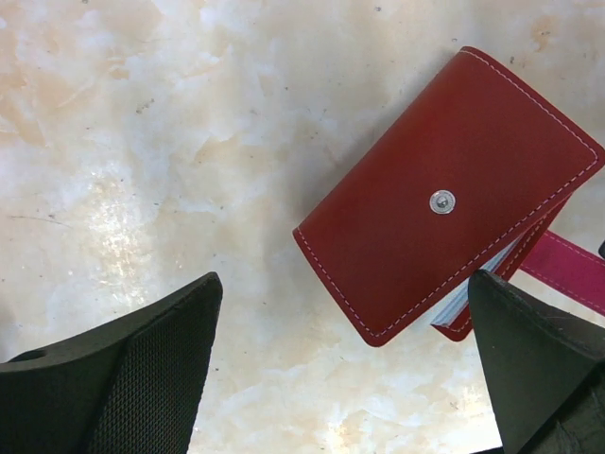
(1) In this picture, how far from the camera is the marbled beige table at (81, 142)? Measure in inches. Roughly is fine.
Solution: 7 in
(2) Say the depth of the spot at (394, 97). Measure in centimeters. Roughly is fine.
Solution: 18 cm
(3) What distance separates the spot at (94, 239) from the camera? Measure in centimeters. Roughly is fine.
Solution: 19 cm
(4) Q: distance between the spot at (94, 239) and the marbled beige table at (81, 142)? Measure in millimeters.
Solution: 42 mm
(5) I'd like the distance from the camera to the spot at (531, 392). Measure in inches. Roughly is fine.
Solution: 4 in
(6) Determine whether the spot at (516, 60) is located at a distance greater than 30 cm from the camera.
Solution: No
